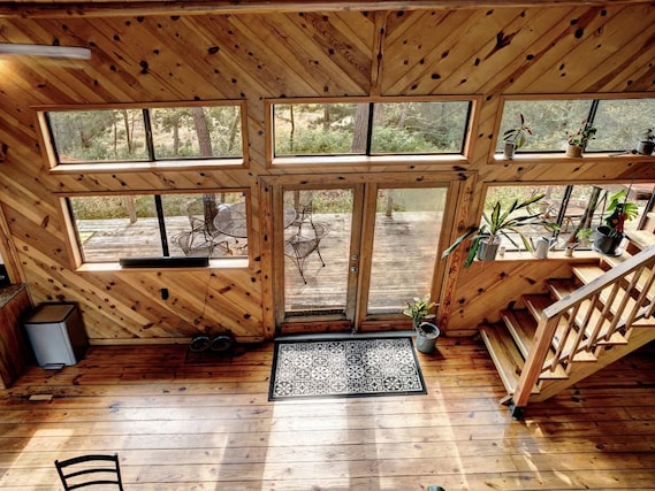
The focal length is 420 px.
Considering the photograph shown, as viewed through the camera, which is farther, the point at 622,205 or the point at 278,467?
the point at 622,205

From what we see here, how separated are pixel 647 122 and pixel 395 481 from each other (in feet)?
13.6

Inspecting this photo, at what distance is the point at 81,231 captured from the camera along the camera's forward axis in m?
4.37

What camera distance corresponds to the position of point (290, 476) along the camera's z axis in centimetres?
347

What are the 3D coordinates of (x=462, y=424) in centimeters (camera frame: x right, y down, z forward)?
(128, 170, 397)

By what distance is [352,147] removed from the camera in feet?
13.6

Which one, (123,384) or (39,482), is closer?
(39,482)

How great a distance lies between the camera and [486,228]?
176 inches

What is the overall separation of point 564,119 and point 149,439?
16.3ft

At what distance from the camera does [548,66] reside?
3.73 metres

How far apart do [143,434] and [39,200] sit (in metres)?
2.46

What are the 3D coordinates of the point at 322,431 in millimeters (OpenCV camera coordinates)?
(-44, 1734, 3867)

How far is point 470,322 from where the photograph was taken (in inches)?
199

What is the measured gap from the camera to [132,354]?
4.74 m

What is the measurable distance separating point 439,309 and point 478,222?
3.82ft

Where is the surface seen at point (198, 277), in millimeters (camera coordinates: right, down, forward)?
(-1416, 354, 4545)

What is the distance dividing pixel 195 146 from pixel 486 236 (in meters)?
3.07

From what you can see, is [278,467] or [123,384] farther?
[123,384]

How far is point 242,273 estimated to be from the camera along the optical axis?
14.9ft

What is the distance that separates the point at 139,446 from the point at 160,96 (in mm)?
3126

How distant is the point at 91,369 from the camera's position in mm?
4503
